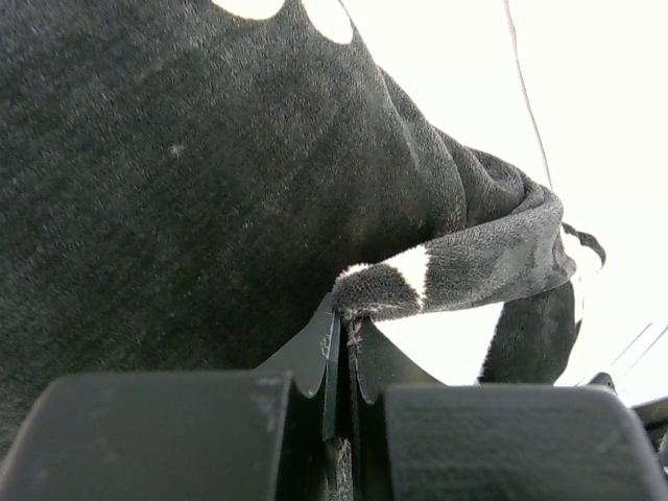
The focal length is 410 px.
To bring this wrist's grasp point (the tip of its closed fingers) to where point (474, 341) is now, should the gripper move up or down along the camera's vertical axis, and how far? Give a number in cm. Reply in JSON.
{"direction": "down", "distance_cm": 3.2}

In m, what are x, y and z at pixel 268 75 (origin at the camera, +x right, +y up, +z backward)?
(-0.027, 0.069, -0.162)

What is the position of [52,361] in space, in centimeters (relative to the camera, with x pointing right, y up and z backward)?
(-9.3, -3.8, -13.1)

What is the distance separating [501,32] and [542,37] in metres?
0.052

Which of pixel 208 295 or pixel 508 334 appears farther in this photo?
pixel 508 334

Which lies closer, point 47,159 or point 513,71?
point 47,159

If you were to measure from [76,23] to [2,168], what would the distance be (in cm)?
5.0

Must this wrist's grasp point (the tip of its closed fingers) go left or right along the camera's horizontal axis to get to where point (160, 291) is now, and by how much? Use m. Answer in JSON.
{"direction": "left", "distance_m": 0.062}

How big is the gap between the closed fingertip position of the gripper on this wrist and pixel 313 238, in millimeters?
33

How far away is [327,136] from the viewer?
178 mm

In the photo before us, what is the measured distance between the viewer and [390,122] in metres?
0.212

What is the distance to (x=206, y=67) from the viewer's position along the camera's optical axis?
0.147 metres

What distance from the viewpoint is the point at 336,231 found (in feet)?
0.581

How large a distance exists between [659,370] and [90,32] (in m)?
0.833

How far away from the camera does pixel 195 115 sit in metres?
0.145

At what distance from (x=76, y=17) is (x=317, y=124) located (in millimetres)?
91

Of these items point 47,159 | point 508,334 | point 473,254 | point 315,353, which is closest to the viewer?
point 315,353

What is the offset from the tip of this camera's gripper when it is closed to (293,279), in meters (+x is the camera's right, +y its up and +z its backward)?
(-0.018, 0.006, -0.016)

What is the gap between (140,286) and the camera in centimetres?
13.8

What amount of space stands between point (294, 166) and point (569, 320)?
0.693 ft

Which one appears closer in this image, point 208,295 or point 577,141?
point 208,295

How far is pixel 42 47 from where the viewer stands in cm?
12.0

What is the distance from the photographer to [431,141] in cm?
23.3

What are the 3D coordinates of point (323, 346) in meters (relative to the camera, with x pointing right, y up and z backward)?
(-0.003, -0.023, -0.093)

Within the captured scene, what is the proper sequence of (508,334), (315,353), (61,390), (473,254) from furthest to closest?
(508,334) → (473,254) → (315,353) → (61,390)

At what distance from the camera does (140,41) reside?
13.4 cm

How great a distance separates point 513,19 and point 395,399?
52.4 cm
